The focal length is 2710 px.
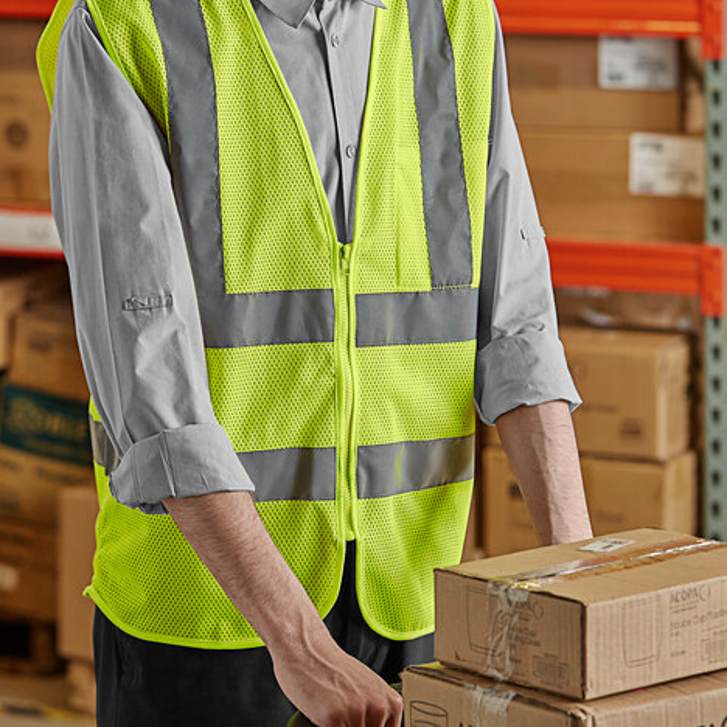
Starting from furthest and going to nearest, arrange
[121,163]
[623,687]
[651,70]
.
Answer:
[651,70], [121,163], [623,687]

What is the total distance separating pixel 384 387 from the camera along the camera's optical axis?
303 centimetres

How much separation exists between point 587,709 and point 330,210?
0.96 metres

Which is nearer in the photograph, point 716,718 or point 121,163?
point 716,718

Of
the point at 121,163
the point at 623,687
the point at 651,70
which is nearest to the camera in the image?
the point at 623,687

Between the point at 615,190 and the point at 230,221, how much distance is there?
3006 millimetres

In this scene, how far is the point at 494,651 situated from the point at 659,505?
11.7 feet

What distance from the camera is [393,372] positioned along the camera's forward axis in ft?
9.95

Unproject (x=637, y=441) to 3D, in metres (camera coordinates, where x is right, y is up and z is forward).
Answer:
(0.59, -0.17, 5.81)

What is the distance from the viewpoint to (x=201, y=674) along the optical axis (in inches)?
119

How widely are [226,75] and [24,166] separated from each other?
366 cm

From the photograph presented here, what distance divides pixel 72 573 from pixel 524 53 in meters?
1.74

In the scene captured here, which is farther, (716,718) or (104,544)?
(104,544)

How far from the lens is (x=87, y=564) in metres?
6.53

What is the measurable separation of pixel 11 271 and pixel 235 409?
167 inches

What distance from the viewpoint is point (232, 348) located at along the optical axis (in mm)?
2908

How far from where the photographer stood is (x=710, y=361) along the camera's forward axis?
576 cm

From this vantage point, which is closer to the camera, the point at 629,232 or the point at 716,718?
the point at 716,718

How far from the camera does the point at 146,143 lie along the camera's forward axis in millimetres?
2736

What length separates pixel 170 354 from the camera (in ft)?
8.75

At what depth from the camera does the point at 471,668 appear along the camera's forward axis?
231cm

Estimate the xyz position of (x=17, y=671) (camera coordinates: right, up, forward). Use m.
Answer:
(-0.92, -0.82, 7.21)

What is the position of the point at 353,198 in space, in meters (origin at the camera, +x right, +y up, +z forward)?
(-0.01, 0.18, 2.97)
